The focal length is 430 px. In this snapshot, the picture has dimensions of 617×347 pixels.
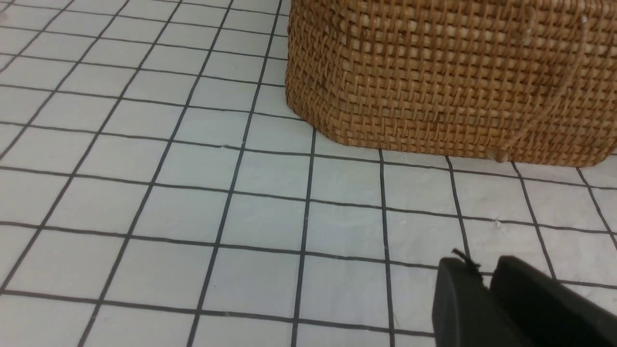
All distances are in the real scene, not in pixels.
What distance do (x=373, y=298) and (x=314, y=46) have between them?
16.2 cm

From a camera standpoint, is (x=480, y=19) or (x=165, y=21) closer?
(x=480, y=19)

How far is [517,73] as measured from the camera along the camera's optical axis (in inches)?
10.55

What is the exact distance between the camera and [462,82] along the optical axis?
10.84 inches

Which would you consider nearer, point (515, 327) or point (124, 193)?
point (515, 327)

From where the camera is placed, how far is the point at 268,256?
255 mm

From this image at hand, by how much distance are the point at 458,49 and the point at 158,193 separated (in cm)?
20.5

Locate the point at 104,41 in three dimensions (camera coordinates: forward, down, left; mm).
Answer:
(399, -126, 188)

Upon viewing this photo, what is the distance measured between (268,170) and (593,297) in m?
0.216

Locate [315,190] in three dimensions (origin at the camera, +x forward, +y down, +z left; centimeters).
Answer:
(29.5, 0.8, -0.3)

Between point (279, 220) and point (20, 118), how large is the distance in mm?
206

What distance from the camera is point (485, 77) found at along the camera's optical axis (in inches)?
10.72

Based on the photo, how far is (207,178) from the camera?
293 mm

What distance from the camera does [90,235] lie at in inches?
9.96

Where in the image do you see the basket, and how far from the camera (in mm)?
(434, 72), 271 mm

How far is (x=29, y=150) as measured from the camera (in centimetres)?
29.4

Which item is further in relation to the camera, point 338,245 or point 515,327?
point 338,245

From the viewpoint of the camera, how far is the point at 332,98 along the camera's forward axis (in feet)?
0.972
